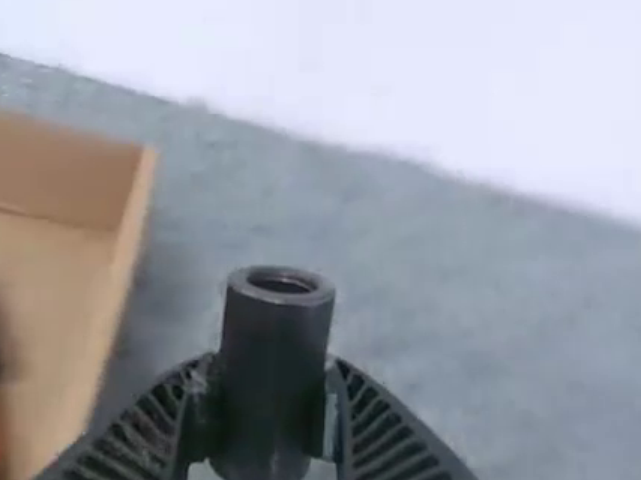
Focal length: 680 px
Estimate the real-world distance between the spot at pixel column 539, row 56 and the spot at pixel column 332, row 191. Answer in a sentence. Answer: Taking depth into account, the spot at pixel column 539, row 56 and the spot at pixel column 332, row 191 are 171 millimetres apart.
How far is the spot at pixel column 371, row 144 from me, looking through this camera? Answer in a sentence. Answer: The camera is separated from the spot at pixel column 371, row 144 by 511 millimetres.
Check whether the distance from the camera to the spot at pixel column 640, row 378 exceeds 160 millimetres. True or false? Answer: true
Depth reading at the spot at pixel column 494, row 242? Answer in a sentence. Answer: The spot at pixel column 494, row 242 has a depth from the camera of 467 millimetres.
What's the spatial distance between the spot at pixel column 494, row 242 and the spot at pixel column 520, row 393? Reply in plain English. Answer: Straight-line distance, the spot at pixel column 494, row 242 to the spot at pixel column 520, row 393: 144 millimetres.
